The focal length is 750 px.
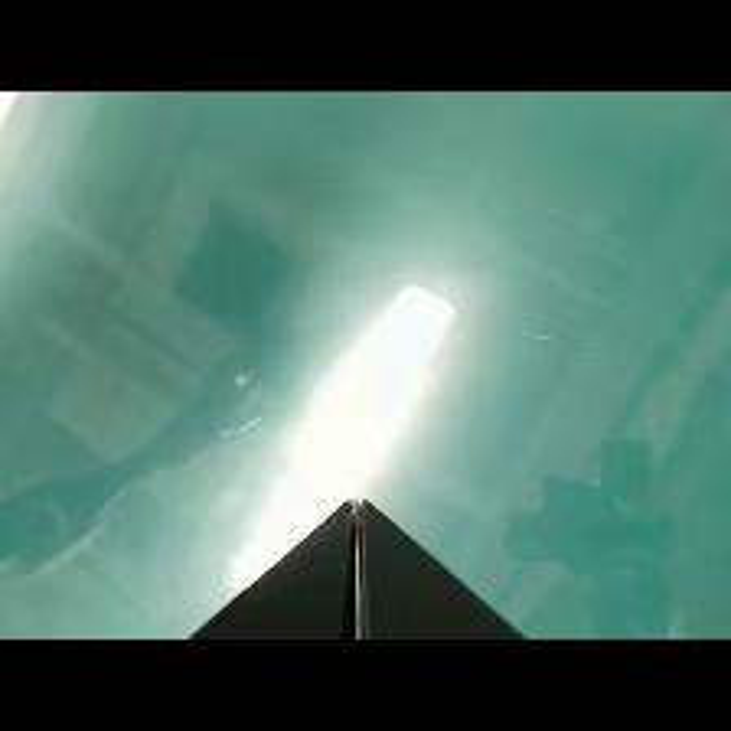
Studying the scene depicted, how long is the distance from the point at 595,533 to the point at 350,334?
0.153 meters

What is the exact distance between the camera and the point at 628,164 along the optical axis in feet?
1.138

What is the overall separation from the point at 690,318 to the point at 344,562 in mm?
270

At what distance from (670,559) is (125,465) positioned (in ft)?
0.915

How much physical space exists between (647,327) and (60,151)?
0.323 metres

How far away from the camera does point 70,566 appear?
0.423 metres

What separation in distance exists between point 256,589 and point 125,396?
0.315 m

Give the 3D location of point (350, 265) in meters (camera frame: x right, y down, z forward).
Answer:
(0.017, -0.073, 0.389)

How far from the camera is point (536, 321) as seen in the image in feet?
1.181

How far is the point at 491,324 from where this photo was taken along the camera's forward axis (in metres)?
0.366

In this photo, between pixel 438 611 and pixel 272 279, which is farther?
pixel 272 279

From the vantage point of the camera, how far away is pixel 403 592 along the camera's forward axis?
118 mm

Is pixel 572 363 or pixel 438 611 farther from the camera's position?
pixel 572 363

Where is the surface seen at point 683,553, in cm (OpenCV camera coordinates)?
(16.3, 6.6, 33.4)

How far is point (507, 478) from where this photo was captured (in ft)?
1.183

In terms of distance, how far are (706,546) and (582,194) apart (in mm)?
170

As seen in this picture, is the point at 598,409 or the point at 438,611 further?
the point at 598,409

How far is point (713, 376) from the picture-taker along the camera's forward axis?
33.3cm

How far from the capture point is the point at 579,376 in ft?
1.155

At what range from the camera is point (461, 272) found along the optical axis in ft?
1.219

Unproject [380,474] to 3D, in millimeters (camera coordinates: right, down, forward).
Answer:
(32, 35, 380)
